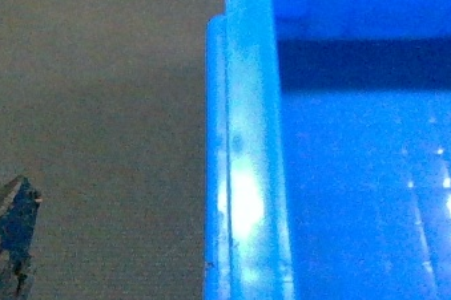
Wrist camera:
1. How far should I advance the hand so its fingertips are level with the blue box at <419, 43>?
0.25 m ahead.
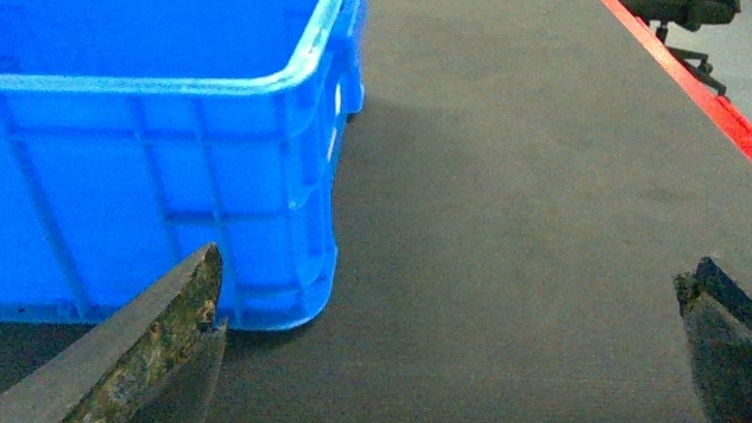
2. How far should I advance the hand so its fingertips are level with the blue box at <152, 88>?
0.14 m ahead.
